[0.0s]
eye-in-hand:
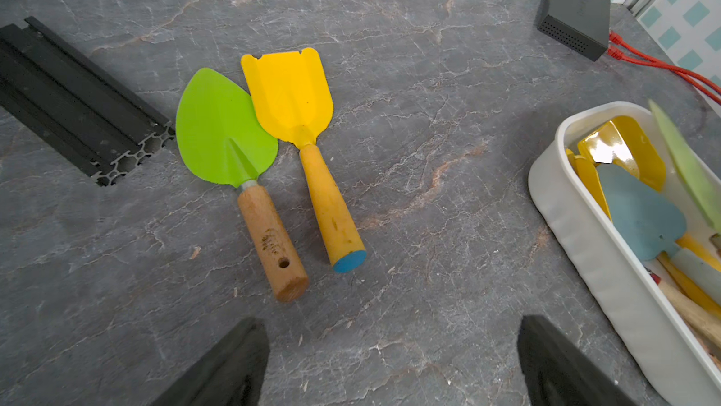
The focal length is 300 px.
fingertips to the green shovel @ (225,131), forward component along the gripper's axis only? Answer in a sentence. The approach depth from the fingertips to the green shovel @ (225,131) is about 178 millimetres.
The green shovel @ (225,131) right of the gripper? No
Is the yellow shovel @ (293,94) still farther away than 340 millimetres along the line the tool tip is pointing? No
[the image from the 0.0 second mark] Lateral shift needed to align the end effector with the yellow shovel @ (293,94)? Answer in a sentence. Centering the tool tip on the yellow shovel @ (293,94) calls for a sideways translation of 90 millimetres left.
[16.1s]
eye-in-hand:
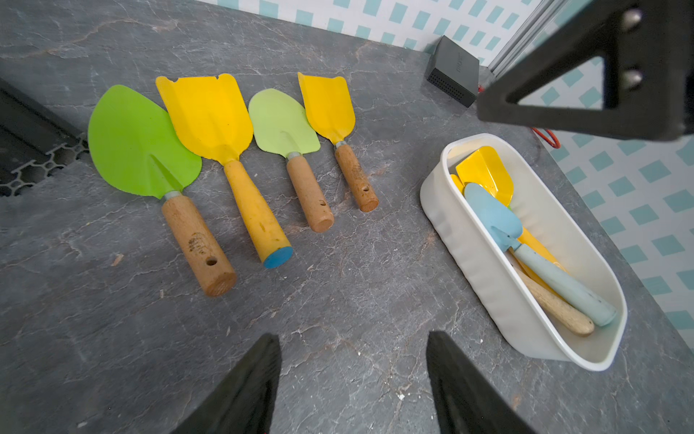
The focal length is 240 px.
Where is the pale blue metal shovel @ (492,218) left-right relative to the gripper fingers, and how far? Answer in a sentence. Measured sideways from the fingers, the position of the pale blue metal shovel @ (492,218) is 189 millimetres right.
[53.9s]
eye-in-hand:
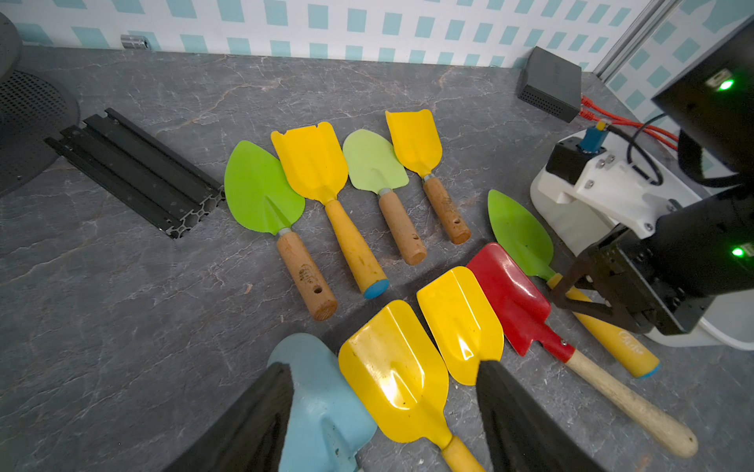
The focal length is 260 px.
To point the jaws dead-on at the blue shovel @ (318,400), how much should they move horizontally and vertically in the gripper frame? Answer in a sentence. Getting the TCP in line with the blue shovel @ (318,400) takes 46 millimetres left and 107 millimetres down.
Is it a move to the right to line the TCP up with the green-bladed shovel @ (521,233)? Yes
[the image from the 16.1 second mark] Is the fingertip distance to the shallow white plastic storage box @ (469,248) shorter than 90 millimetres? No
